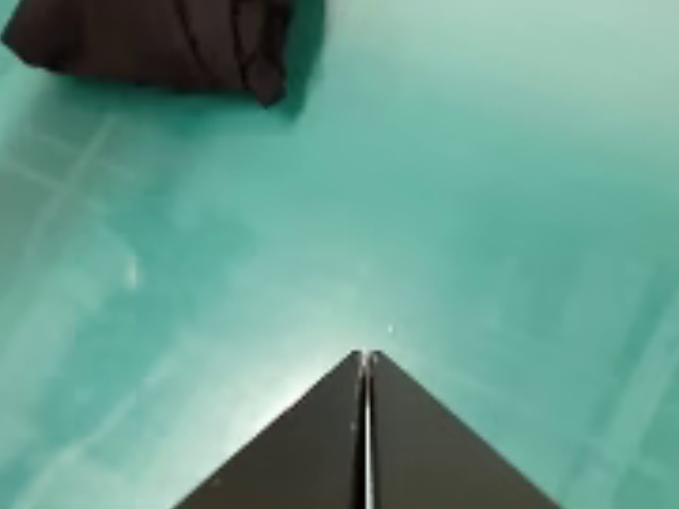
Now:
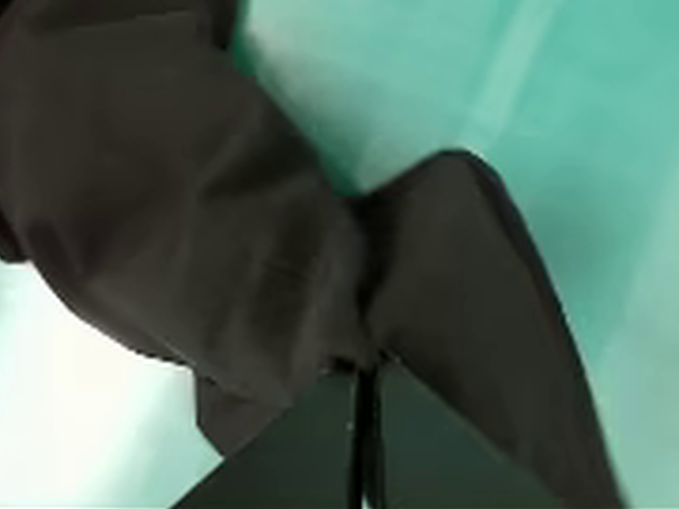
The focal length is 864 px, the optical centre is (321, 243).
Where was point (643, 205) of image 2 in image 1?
out of view
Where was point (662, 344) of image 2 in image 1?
out of view
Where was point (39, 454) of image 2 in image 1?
out of view
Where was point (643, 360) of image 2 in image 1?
out of view
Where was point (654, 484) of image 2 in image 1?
out of view
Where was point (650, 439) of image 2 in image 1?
out of view
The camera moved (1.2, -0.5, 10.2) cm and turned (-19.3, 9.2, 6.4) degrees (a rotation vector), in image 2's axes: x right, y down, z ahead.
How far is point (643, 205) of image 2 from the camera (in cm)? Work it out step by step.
Match in image 1: out of view, so can't triangulate
Depth by eye ≈ 36.7 cm
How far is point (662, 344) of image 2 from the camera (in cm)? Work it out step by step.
Match in image 1: out of view, so can't triangulate
Depth by eye ≈ 36.5 cm
